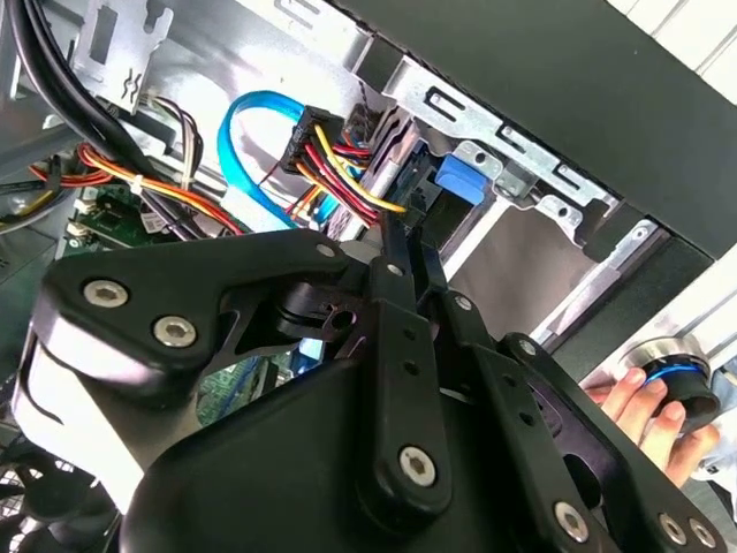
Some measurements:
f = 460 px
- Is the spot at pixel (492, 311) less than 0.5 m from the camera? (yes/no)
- yes
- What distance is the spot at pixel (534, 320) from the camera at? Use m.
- around 0.179 m
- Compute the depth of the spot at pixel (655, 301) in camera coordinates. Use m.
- around 0.155 m
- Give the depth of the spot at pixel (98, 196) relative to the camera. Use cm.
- around 30.5 cm
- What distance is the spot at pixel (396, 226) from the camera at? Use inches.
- around 6.1 in
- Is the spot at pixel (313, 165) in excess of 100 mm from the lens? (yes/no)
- yes
